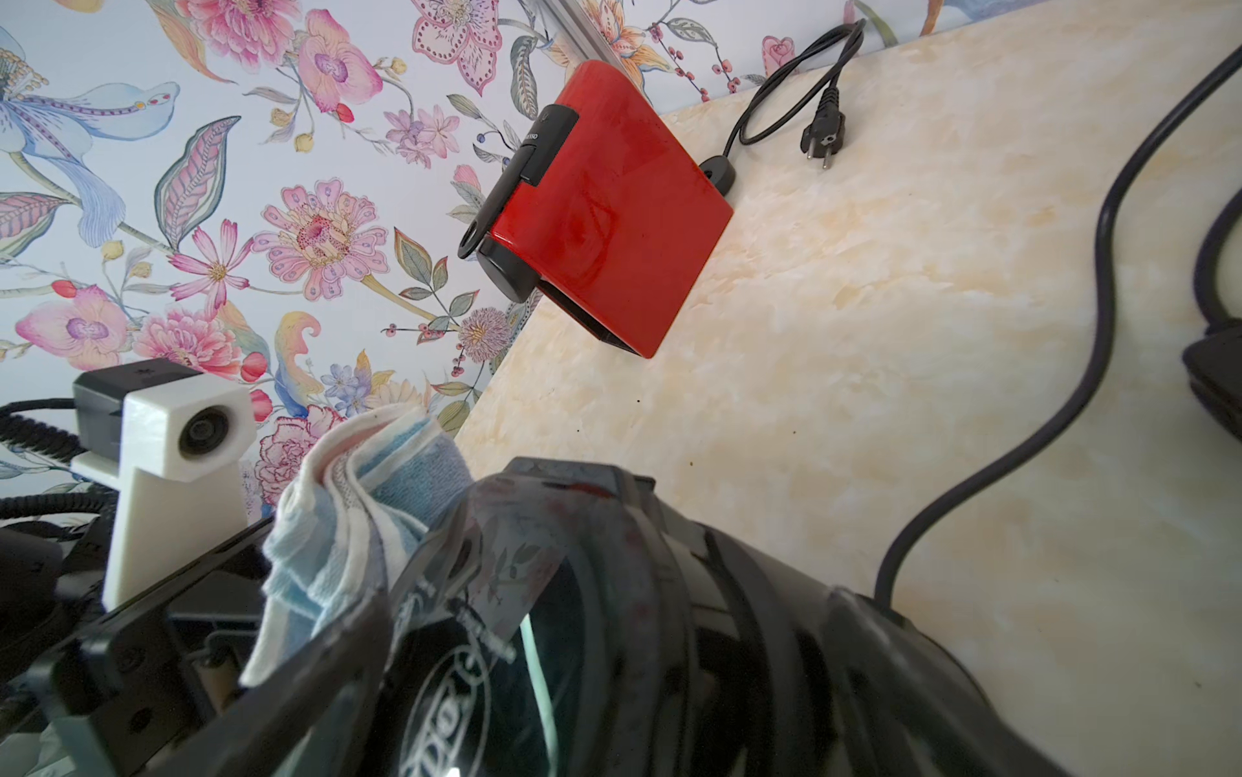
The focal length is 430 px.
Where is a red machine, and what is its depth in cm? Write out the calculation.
Position in the image: (601, 219)
Edge pixels: (515, 154), (701, 270)
Apparent size = √((701 - 515)² + (270 - 154)²) = 219 px
True size ≈ 21.0 cm
Distance from the camera = focal length · true size / apparent size = 430 · 21.0 / 219 = 41.2 cm
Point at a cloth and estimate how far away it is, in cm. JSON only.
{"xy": [369, 495], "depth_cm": 14.4}
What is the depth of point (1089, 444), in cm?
20.7
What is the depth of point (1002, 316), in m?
0.254
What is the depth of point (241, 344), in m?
0.581
